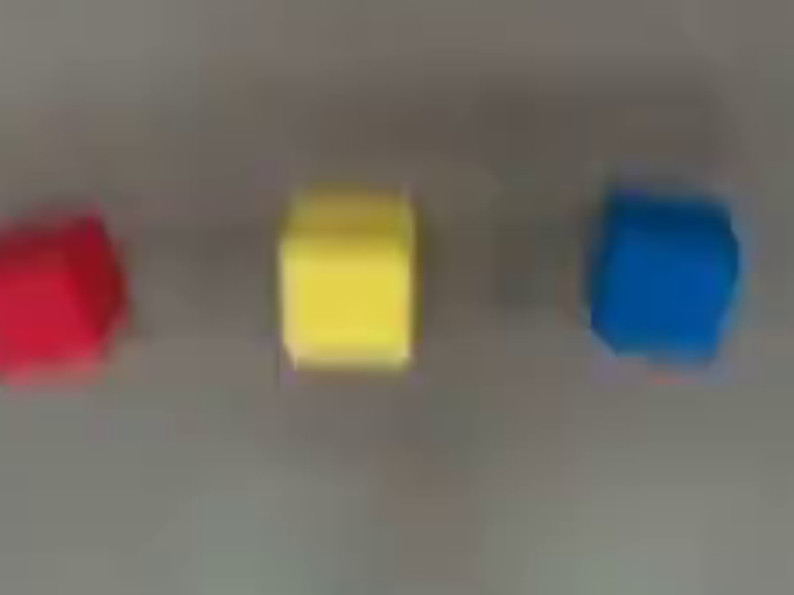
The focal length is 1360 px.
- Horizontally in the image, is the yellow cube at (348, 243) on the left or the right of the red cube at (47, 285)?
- Right
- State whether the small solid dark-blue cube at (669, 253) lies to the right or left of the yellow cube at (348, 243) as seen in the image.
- Right
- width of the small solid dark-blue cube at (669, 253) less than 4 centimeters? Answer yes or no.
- No
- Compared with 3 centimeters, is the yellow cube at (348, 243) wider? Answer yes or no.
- Yes
